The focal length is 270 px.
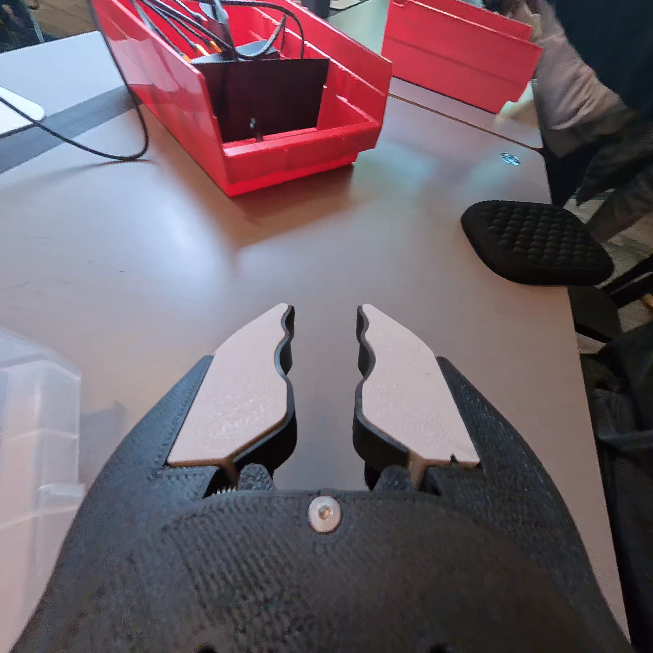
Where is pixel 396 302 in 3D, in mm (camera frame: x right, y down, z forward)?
(65, -23, 257)

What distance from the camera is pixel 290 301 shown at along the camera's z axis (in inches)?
9.30

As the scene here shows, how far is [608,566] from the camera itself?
0.17 metres

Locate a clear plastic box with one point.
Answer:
(32, 441)

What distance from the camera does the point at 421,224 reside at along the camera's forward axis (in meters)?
0.33

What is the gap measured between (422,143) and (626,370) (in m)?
0.40

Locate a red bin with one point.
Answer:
(290, 166)

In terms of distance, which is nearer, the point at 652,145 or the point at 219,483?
the point at 219,483

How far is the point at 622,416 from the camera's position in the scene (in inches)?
8.85

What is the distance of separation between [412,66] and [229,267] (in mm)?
608

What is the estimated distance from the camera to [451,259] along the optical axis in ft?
0.99

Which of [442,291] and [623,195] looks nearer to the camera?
[442,291]

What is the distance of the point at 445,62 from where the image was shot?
0.52 metres

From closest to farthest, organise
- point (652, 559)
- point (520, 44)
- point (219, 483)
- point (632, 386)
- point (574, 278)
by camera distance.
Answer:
point (219, 483), point (652, 559), point (632, 386), point (574, 278), point (520, 44)

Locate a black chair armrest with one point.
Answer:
(533, 244)

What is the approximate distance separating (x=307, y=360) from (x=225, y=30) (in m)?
0.35

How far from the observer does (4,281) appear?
19.9 cm

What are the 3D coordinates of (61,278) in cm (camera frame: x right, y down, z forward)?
(-20.2, -3.7, 20.9)

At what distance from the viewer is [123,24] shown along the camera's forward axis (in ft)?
0.82

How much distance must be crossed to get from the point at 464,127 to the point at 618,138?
1.821 ft
